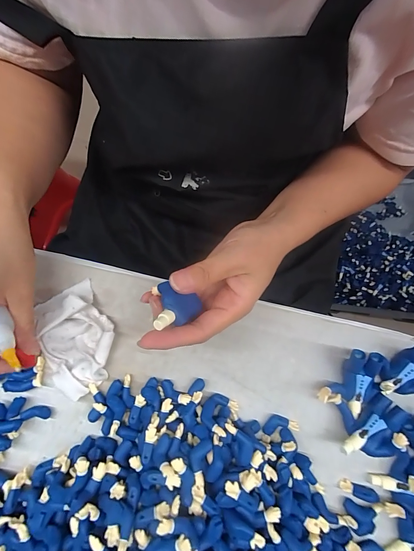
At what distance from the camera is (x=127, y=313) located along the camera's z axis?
24.8 cm

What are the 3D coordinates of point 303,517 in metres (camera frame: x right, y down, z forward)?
(0.068, 0.171, 0.199)

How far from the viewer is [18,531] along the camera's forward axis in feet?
0.61

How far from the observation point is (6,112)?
0.24m

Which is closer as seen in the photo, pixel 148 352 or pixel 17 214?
pixel 17 214

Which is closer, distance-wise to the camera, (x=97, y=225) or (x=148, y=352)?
(x=148, y=352)

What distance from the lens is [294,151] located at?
24.8 cm

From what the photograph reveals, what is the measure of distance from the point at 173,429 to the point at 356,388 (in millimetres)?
147

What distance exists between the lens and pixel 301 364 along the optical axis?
0.24 m

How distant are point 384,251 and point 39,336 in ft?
3.22

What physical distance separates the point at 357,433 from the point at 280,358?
0.07 metres

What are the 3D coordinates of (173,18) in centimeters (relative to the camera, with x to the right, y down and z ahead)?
(-2.2, -16.8, 18.5)

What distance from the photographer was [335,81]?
7.22 inches

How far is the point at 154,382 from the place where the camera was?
0.23m

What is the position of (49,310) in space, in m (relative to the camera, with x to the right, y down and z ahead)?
(-0.134, 0.030, 0.240)

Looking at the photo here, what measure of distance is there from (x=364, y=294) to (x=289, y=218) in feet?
2.59

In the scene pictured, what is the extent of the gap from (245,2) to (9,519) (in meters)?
0.37

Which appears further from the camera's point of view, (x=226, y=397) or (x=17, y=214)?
(x=226, y=397)

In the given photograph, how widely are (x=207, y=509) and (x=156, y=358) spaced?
107 millimetres

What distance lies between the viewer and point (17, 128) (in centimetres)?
23.9

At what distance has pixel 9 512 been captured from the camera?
0.646 ft

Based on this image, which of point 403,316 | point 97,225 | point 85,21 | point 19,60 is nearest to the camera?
point 85,21

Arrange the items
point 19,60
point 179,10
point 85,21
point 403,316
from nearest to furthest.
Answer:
point 179,10, point 85,21, point 19,60, point 403,316
